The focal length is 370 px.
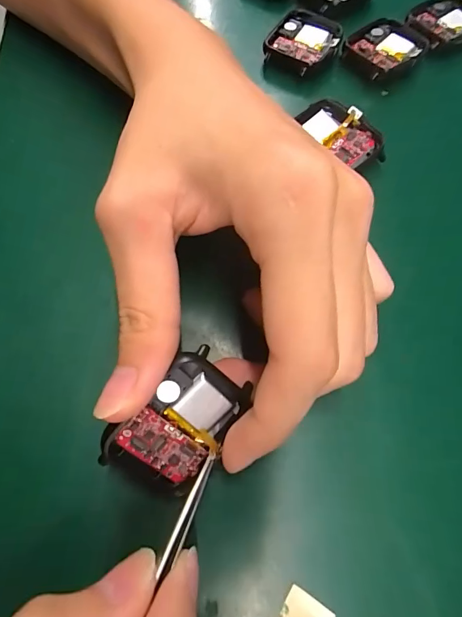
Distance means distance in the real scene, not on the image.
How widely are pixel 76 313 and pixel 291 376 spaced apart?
0.10 m

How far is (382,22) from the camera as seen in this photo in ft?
0.69

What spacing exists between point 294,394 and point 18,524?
0.372 ft

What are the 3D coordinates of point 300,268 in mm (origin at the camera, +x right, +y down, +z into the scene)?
(18, -11, 93)

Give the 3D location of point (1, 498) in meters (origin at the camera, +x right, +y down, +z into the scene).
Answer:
(-0.084, 0.069, 0.136)

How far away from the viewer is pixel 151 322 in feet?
0.36

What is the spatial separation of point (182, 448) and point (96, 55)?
177 mm

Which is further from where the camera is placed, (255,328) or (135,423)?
(255,328)

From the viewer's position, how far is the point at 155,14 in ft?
0.45

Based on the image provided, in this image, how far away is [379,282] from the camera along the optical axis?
13.7 centimetres

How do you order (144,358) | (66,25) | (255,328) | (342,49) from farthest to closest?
(342,49), (66,25), (255,328), (144,358)

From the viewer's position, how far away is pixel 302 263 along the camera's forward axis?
93 millimetres

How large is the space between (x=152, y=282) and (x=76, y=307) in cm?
5.9

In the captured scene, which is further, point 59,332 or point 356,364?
point 59,332

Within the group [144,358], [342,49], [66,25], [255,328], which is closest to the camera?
[144,358]

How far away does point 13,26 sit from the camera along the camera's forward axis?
0.21 m

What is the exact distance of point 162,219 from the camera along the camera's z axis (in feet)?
0.37

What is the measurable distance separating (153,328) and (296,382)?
1.74 inches

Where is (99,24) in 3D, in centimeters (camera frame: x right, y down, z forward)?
(-5.6, -12.1, 14.9)

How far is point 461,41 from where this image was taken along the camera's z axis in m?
0.21

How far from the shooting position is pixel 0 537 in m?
0.13

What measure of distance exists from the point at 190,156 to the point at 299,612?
14.6cm

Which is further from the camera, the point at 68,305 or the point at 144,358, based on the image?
the point at 68,305
